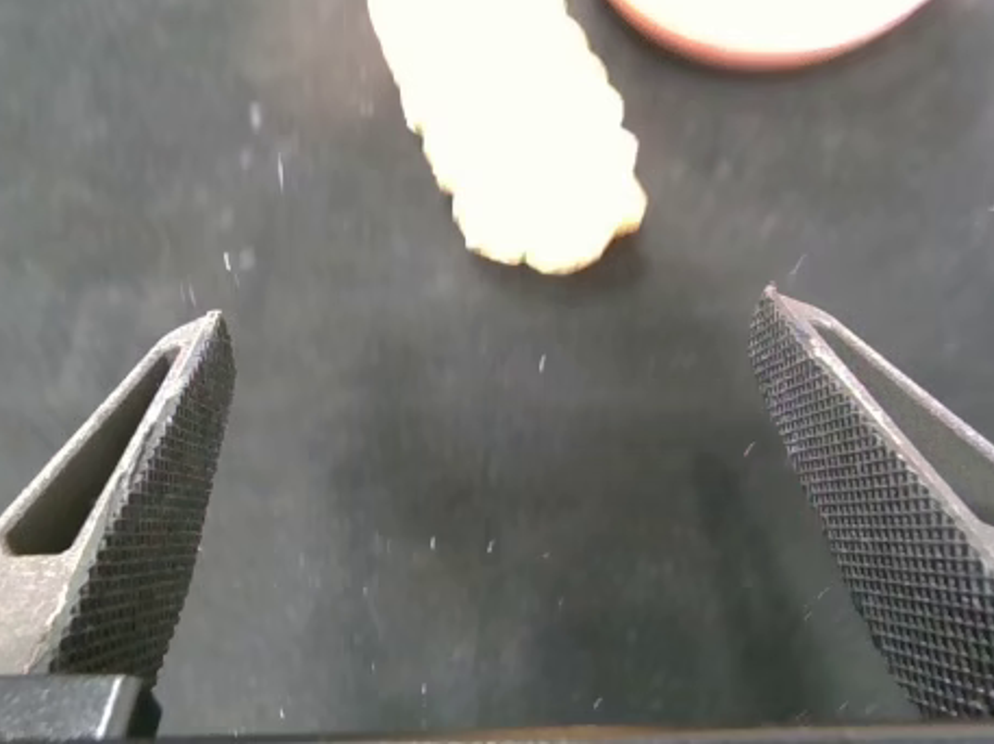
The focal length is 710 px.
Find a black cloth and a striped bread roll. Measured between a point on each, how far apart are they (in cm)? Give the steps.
Black cloth: at (405, 549), depth ≈ 19.8 cm
Striped bread roll: at (505, 109), depth ≈ 22.0 cm
Difference in the image plane ≈ 13.5 cm
Depth difference = 22.0 − 19.8 = 2.2 cm
Distance = √(difference in the image plane² + depth difference²) = √(13.5² + 2.2²) = 13.7 cm
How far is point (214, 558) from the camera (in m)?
0.197
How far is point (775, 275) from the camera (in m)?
0.234
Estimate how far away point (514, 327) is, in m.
0.226
